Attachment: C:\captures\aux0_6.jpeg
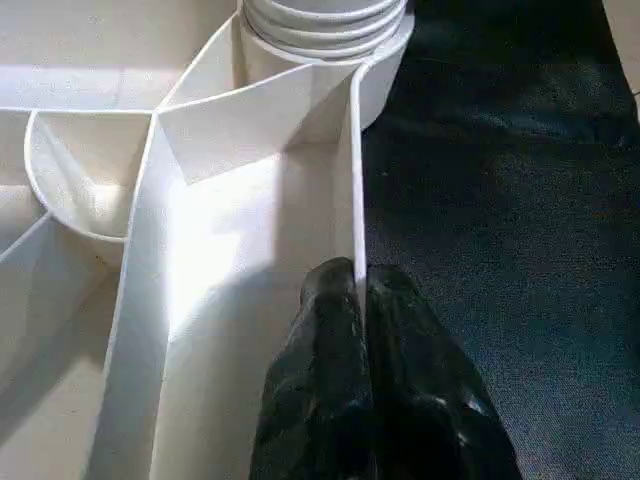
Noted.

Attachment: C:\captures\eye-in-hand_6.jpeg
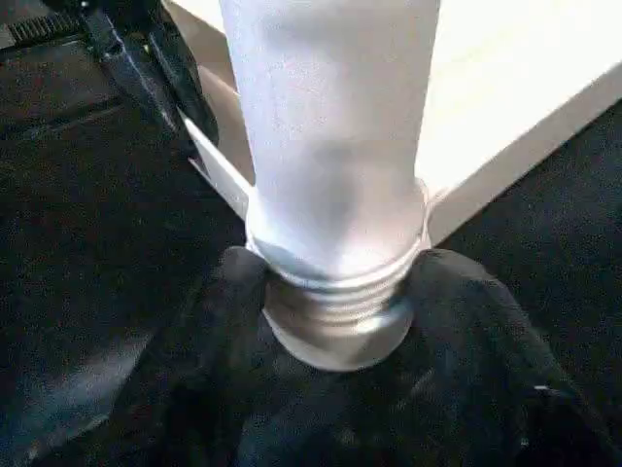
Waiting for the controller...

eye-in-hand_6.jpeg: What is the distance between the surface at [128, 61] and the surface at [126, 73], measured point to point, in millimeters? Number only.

5

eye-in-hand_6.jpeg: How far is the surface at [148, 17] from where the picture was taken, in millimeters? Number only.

178

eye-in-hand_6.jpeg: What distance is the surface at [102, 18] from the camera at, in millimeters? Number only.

168

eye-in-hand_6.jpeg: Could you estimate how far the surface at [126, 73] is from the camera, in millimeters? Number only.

165

